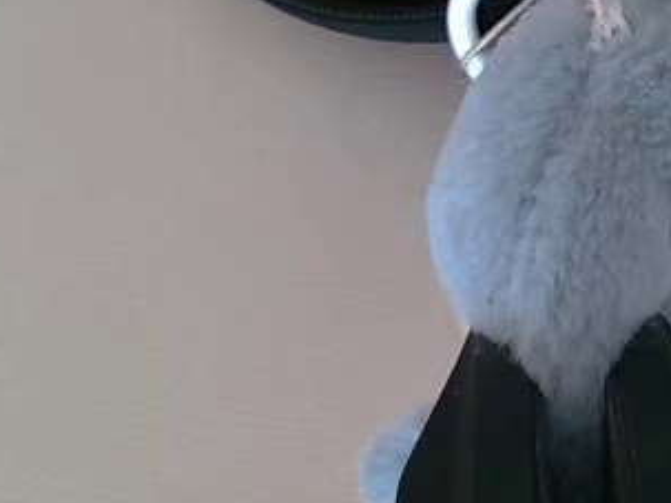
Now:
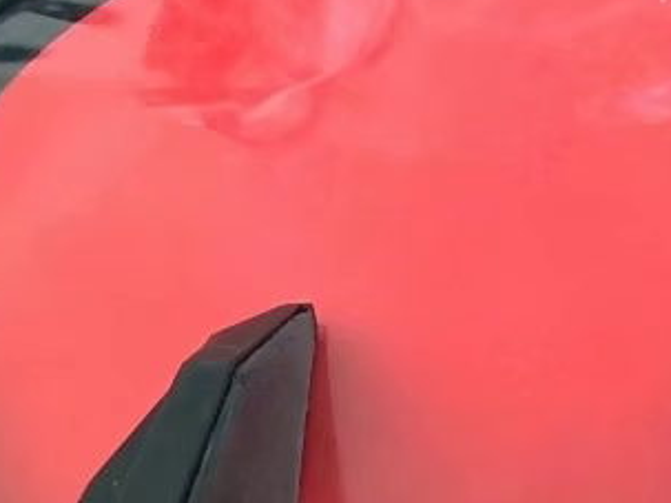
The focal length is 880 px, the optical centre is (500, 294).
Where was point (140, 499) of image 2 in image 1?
on the gripper
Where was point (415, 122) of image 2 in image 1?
out of view
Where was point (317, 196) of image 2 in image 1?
out of view
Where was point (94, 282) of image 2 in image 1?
out of view
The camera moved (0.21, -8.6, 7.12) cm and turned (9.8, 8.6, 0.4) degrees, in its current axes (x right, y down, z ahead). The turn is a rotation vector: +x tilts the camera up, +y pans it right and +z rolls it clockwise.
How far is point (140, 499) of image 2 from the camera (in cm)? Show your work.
In image 1: it moves with the camera, so can't triangulate
Depth by eye ≈ 8.0 cm
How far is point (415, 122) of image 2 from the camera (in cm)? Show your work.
In image 1: out of view, so can't triangulate
Depth by eye ≈ 14.7 cm
